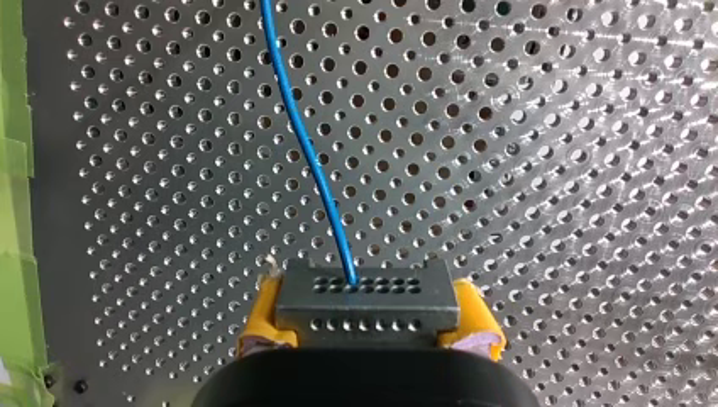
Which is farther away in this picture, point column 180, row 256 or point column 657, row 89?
point column 180, row 256

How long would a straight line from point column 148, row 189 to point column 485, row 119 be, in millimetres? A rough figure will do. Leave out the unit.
228

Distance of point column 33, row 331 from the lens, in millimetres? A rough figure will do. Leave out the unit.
400

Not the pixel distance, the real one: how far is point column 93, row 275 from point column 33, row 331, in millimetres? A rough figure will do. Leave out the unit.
77

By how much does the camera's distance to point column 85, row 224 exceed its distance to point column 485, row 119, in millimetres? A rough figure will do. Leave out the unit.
54

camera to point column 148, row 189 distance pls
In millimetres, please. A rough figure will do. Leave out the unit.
350

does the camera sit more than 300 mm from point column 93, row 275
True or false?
true

